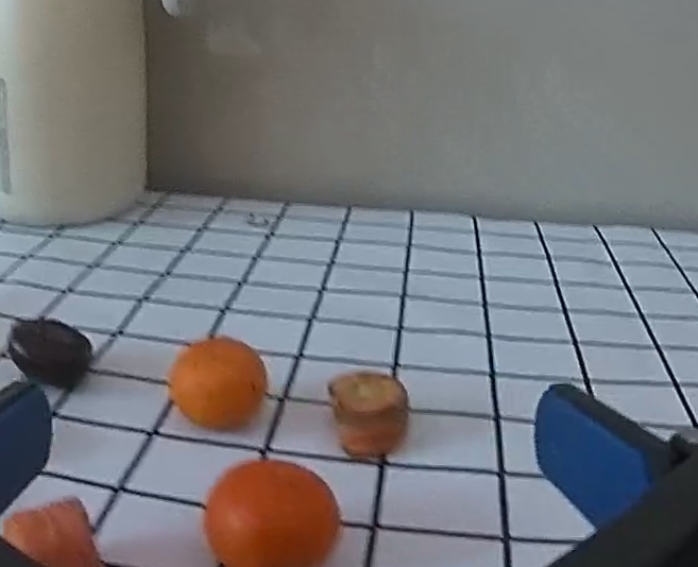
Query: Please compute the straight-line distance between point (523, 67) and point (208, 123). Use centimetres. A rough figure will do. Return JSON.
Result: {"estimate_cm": 24}
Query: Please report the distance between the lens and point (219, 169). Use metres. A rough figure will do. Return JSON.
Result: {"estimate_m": 0.61}
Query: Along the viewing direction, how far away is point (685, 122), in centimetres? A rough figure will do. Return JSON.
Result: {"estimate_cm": 56}
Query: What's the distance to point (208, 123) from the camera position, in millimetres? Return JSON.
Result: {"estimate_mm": 602}
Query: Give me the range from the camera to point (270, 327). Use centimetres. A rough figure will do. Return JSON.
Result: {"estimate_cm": 41}
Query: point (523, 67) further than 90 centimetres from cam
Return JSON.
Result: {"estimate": false}
